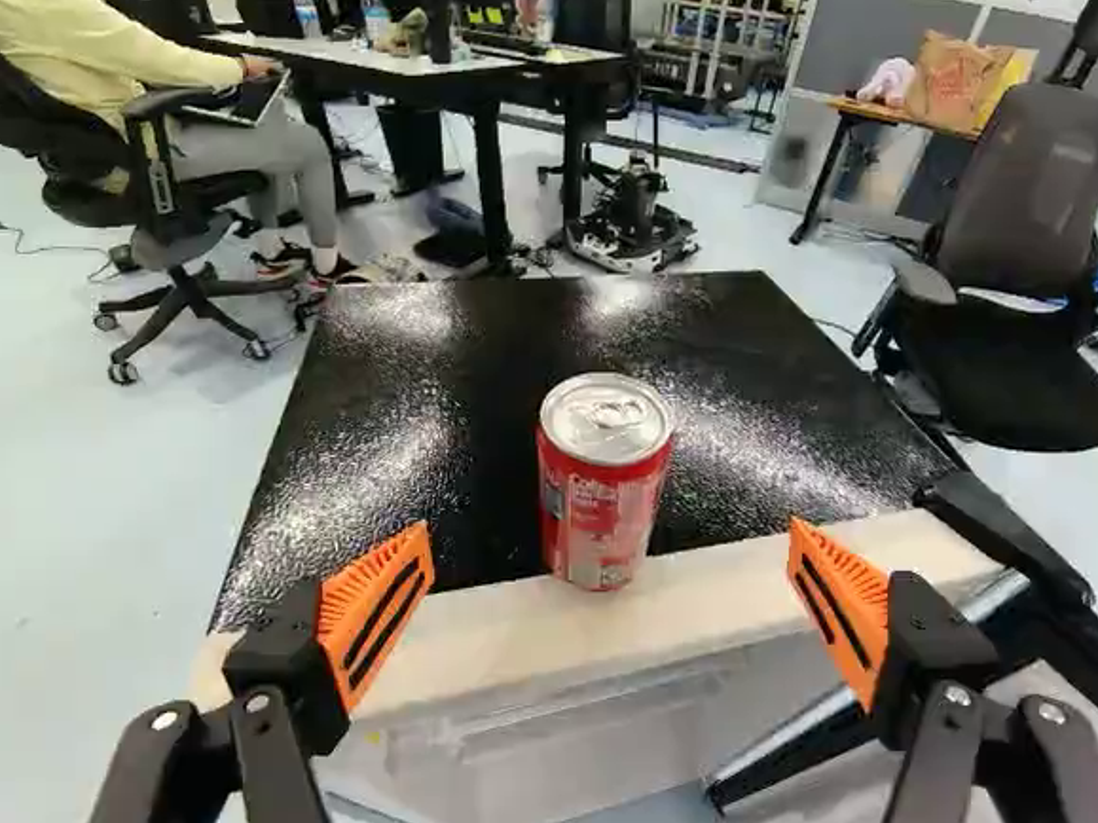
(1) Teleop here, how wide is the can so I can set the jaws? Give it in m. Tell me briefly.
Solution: Best guess: 0.05 meters.
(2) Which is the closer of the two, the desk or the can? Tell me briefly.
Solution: The nearer one is the can.
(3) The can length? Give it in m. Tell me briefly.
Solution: I make the can about 0.11 meters.
